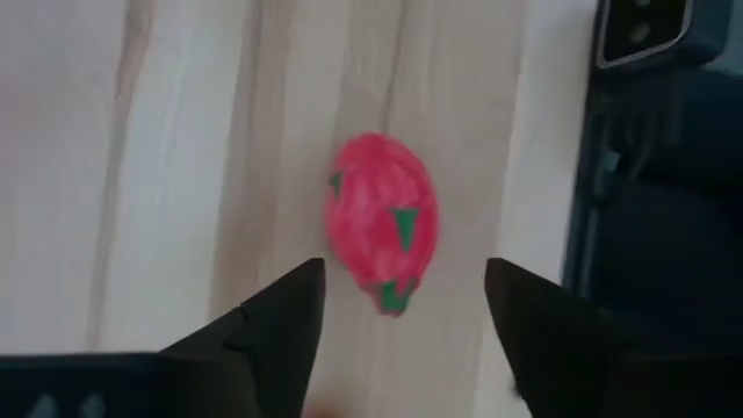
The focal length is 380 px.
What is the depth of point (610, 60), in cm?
19.5
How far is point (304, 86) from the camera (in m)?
0.176
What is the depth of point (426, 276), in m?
0.194
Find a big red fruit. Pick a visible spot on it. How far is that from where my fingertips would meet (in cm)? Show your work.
Where the fingertips would meet: at (409, 278), depth ~ 11.0 cm
Big red fruit: at (383, 226), depth ~ 14.1 cm
Ahead = object depth - fingertip depth = 14.1 - 11.0 = 3.1 cm
Right of the fingertips ~ -0.7 cm
Down from the fingertips ~ -1.4 cm
Total distance = sqrt(ahead**2 + right**2 + down**2) = sqrt(3.1**2 + (-0.7)**2 + (-1.4)**2) = 3.5 cm
